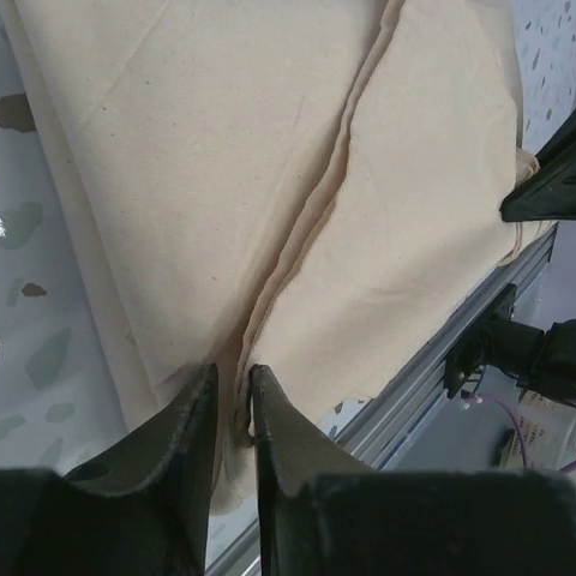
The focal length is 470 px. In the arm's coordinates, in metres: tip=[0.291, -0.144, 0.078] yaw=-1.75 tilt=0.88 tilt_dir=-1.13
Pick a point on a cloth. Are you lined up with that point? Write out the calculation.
Cloth: pixel (285, 174)
Going straight down, the gripper lands at: (218, 359)
Error right in the picture ≈ 0.036 m
Error up in the picture ≈ 0.055 m
Picture right, in the arm's axes = (cos(yaw), sin(yaw)) = (cos(-1.75), sin(-1.75)) = (-0.178, -0.984)
Picture up, in the arm's axes = (-sin(yaw), cos(yaw)) = (0.984, -0.178)
Move = error right × picture right + error up × picture up = 0.036 × (-0.178, -0.984) + 0.055 × (0.984, -0.178) = (0.048, -0.045) m
New position = tip + move = (0.291, -0.144) + (0.048, -0.045) = (0.339, -0.189) m
Distance to move = √(0.048² + (-0.045)²) = 0.066 m
Lined up (within 0.02 m)? 0.066 ≥ 0.02, so no
